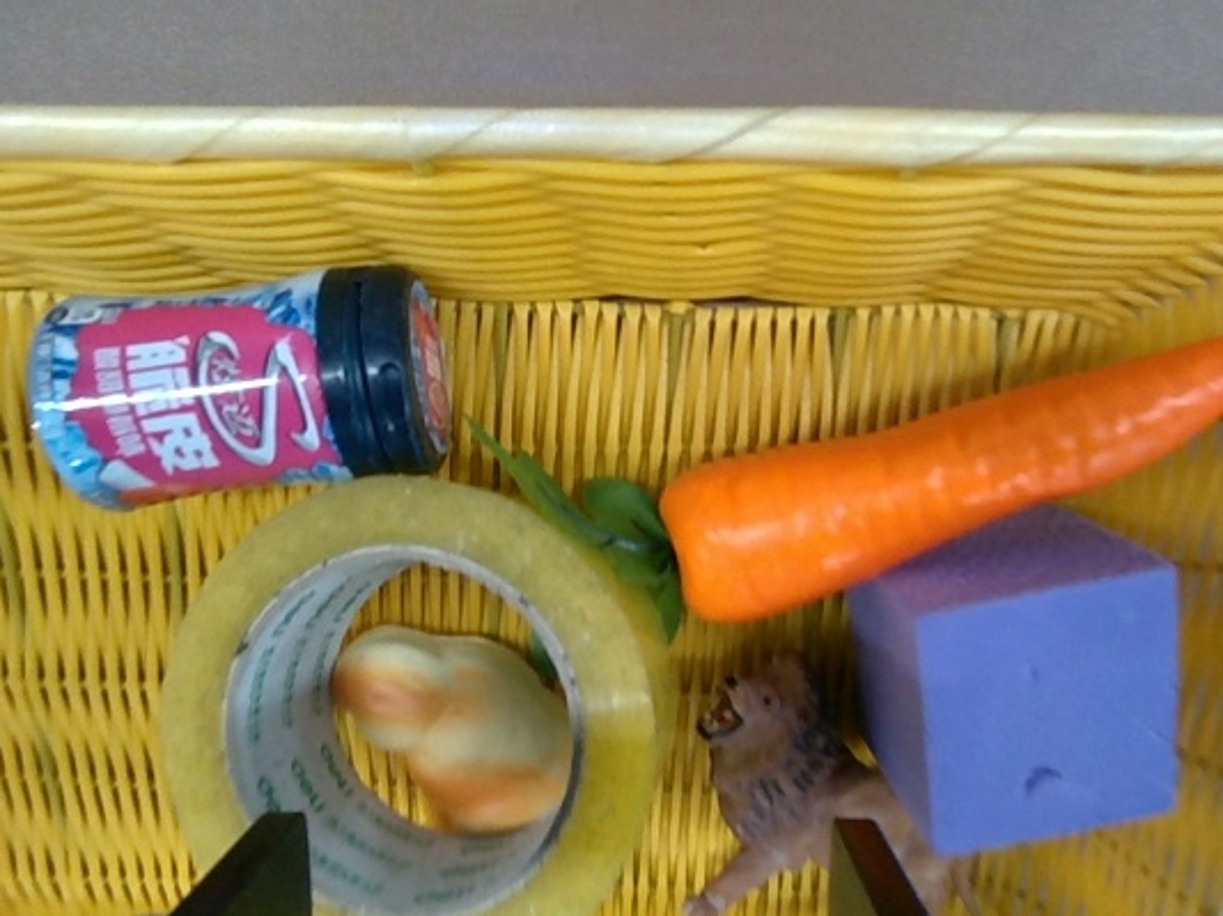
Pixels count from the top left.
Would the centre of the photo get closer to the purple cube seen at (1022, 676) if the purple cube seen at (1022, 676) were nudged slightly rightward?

no

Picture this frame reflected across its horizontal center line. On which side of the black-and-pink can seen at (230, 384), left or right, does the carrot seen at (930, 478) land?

right

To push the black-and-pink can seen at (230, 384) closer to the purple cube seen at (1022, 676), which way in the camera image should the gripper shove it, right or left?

right

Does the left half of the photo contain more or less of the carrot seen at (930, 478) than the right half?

less

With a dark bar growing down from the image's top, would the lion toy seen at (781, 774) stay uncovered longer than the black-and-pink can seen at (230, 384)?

yes

